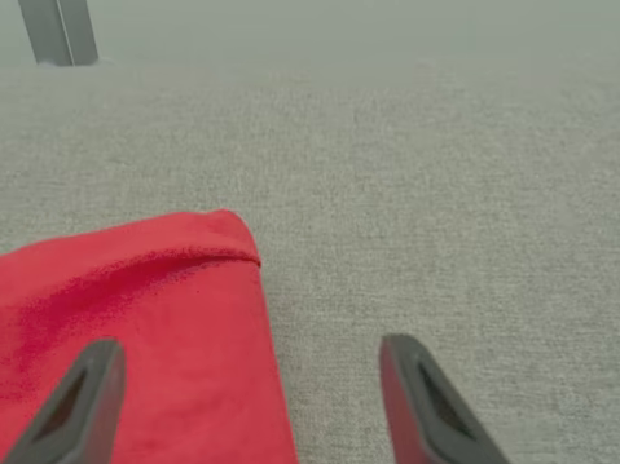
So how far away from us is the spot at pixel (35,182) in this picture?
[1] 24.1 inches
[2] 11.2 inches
2
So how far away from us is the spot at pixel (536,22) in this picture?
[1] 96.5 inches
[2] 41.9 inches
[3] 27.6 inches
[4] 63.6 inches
3
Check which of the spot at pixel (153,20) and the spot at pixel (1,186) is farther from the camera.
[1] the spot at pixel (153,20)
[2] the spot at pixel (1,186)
1
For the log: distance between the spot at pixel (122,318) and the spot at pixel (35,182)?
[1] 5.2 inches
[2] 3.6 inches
1
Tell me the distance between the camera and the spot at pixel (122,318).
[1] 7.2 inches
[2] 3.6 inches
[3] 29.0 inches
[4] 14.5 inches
1
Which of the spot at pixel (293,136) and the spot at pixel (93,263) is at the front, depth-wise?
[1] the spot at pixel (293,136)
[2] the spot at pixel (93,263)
2
